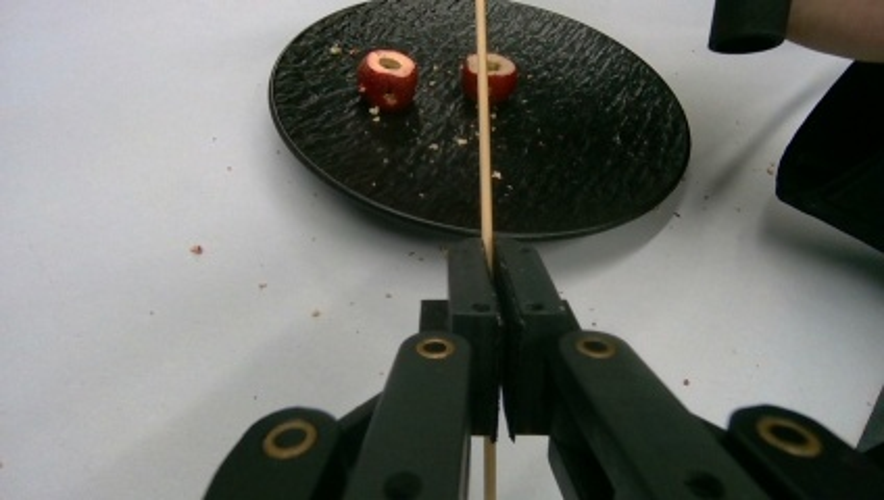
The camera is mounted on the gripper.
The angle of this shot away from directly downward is 39°.
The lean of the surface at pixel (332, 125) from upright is 74°.
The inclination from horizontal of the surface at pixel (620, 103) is 17°.
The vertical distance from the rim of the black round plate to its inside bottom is 1.4 centimeters.
